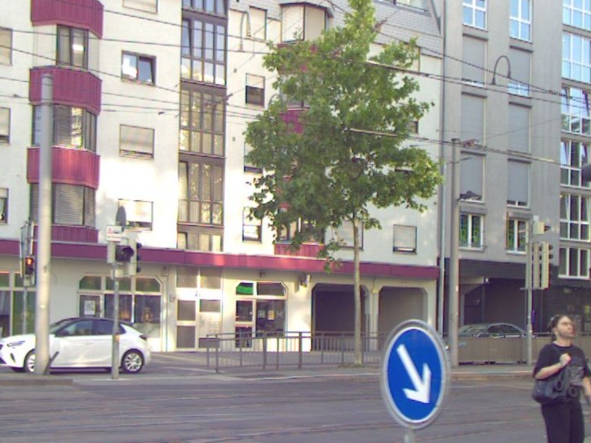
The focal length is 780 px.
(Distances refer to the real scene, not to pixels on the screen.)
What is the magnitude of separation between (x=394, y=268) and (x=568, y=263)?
1629 centimetres

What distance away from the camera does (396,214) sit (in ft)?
124

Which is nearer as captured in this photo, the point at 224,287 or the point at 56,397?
the point at 56,397

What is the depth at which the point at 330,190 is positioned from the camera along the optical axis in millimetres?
20716

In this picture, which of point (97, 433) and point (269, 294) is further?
point (269, 294)

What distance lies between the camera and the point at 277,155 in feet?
76.4

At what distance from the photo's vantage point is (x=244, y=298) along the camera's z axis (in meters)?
36.3

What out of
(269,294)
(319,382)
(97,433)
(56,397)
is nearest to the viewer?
(97,433)

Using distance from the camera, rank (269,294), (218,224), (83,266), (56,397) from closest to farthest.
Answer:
(56,397)
(83,266)
(218,224)
(269,294)

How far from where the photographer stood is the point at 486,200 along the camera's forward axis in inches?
1625

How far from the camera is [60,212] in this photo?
2776cm

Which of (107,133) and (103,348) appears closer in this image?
(103,348)

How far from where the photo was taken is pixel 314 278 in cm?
3859

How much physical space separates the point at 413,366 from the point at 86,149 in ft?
83.6

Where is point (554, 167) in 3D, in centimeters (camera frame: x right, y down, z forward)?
(1376, -267, 4427)

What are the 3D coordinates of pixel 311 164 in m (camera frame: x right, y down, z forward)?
(0.36, -1.41, 20.91)

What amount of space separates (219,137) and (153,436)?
2460 centimetres

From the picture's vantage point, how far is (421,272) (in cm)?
3845

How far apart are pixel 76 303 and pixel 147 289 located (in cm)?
314

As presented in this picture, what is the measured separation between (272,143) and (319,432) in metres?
12.4

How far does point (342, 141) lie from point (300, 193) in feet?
7.80

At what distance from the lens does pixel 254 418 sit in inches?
415

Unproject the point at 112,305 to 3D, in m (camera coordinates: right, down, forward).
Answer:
(-7.92, 3.47, 33.03)
